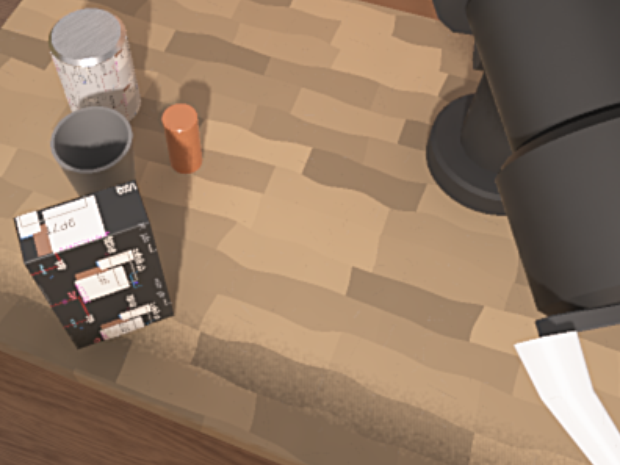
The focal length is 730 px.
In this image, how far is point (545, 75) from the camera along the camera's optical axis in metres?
0.249

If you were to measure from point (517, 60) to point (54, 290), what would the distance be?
1.265 ft

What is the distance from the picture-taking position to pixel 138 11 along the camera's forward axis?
822 mm

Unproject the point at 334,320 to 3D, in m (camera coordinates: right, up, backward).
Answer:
(0.020, -0.077, -0.657)

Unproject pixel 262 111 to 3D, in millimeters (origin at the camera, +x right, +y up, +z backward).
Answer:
(-51, 128, -762)

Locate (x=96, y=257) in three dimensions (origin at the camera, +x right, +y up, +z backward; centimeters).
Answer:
(-15.2, -1.8, -50.7)

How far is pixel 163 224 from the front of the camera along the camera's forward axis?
69.1 centimetres

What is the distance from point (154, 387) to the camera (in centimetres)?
61.7

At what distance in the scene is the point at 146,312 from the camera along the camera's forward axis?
618mm

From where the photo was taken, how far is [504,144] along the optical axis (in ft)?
2.171

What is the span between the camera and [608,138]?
9.03 inches

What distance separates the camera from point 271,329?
0.649m

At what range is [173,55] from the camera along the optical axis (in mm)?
793
